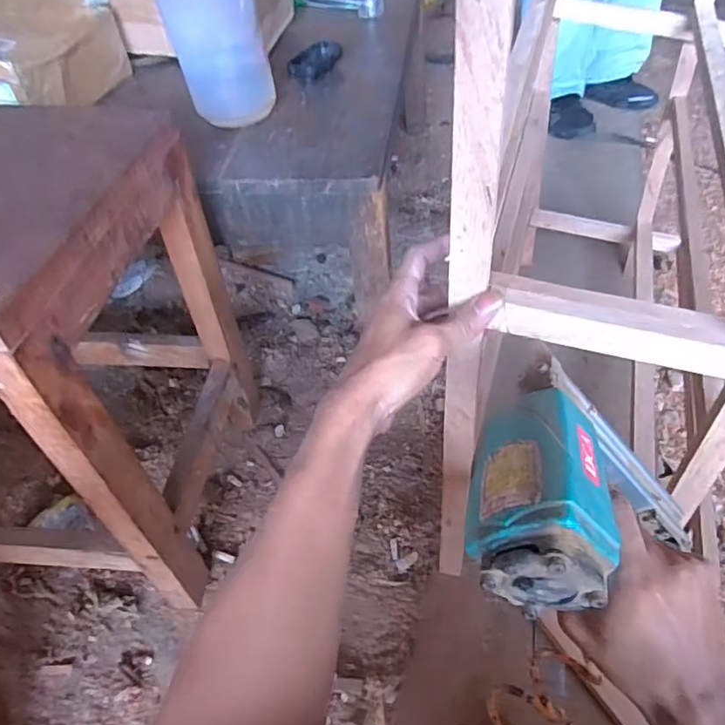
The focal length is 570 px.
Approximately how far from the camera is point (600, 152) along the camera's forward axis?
135.9 cm

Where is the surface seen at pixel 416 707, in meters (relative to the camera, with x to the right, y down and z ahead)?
(0.058, 0.374, 0.586)

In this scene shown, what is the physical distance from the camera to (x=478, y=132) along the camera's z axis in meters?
0.305

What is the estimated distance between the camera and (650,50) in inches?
58.24

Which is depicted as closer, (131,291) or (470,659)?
(470,659)

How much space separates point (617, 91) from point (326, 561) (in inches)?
65.01

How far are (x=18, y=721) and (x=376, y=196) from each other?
76.0 centimetres

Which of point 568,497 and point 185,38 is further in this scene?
point 185,38

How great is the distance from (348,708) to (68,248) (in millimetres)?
539

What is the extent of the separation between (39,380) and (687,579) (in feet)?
1.492

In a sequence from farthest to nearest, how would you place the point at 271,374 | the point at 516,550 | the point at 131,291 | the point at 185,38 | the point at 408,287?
the point at 131,291
the point at 271,374
the point at 185,38
the point at 408,287
the point at 516,550

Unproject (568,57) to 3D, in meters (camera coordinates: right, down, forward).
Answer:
(0.513, -0.745, 1.452)

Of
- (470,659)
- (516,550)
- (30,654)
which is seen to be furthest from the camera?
(30,654)

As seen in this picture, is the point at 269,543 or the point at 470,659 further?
the point at 470,659

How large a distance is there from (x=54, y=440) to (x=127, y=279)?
2.591ft

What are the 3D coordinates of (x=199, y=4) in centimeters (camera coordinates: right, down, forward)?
(-20.0, -44.2, 78.0)

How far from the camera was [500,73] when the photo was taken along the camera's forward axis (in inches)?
11.17

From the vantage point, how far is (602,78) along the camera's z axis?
5.029ft

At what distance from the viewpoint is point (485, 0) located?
26.6 cm

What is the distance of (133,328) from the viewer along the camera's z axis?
1.143 metres

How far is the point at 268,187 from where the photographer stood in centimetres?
76.5

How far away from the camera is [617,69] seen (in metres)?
1.518

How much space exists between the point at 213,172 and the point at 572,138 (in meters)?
0.924
